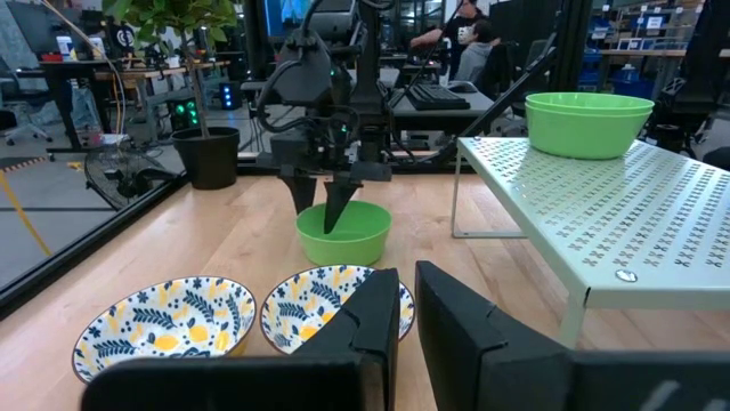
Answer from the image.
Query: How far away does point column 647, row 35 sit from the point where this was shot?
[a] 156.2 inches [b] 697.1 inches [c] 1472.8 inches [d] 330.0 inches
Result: [a]
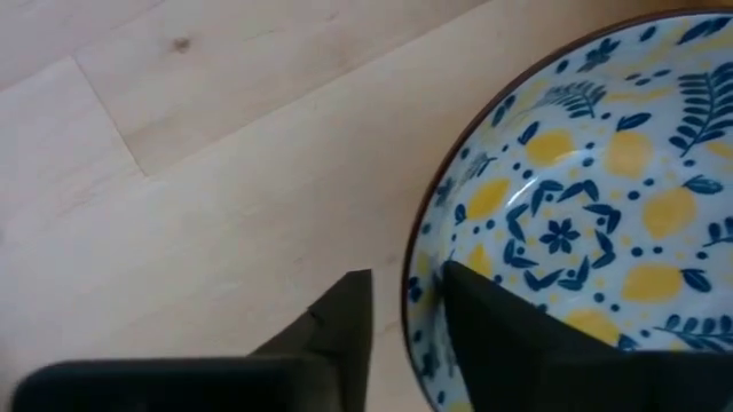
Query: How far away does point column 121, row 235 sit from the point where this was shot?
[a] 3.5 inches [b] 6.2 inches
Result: [b]
